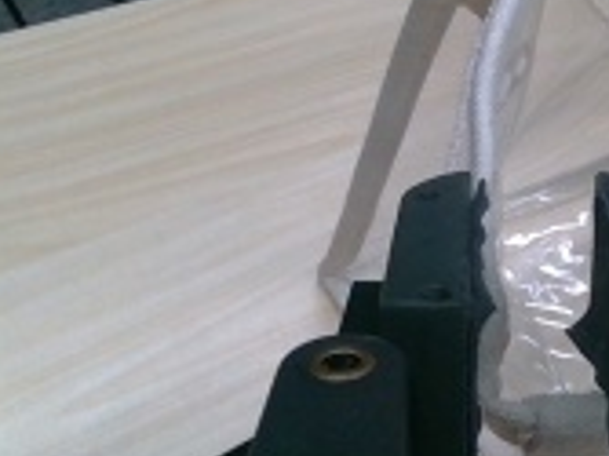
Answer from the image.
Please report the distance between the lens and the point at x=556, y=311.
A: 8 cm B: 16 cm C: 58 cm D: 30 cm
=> D: 30 cm
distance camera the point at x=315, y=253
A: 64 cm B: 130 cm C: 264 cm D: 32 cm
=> D: 32 cm
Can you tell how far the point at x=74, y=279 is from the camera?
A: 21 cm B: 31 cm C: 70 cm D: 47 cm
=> B: 31 cm
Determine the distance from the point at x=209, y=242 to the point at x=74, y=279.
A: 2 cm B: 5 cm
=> B: 5 cm
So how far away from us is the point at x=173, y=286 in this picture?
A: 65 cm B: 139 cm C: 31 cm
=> C: 31 cm
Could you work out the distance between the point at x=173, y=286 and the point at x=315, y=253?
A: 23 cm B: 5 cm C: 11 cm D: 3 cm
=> B: 5 cm
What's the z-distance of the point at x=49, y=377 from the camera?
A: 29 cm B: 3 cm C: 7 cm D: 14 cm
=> A: 29 cm
